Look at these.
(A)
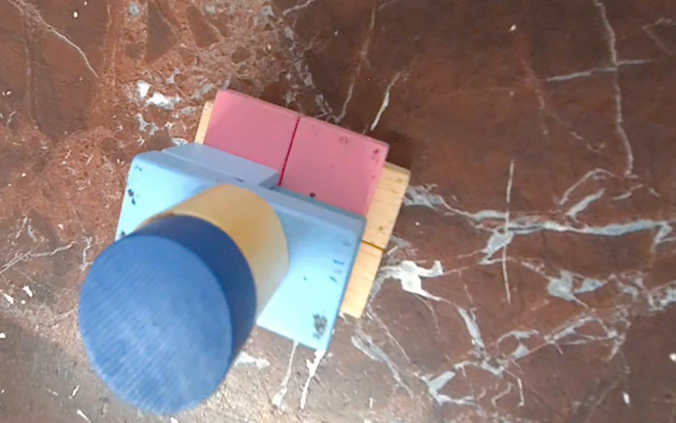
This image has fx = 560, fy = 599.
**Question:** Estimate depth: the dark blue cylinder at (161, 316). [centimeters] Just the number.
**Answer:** 9.5

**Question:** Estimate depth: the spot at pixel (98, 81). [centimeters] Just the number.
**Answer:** 21.4

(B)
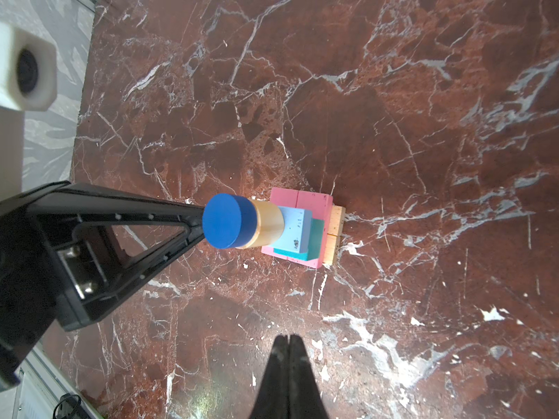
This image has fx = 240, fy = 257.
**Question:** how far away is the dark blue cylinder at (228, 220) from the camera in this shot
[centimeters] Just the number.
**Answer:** 13.2

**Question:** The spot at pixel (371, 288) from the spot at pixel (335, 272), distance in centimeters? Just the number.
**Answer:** 3.3

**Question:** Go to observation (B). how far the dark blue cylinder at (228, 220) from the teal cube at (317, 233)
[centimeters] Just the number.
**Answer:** 8.2

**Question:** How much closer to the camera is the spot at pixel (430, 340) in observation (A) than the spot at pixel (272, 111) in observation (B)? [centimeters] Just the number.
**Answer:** 5.5

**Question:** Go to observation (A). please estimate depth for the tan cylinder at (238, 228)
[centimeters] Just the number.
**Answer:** 11.2

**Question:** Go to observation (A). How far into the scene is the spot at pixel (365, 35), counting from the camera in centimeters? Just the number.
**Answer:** 19.9

